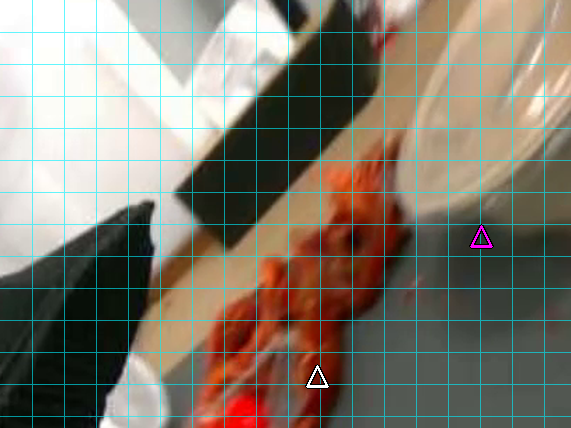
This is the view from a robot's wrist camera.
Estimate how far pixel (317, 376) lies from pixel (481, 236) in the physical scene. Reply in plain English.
approx 4.7 inches
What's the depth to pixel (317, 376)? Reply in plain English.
I'd estimate 16.2 inches.
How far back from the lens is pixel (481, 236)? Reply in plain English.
Around 16.1 inches.
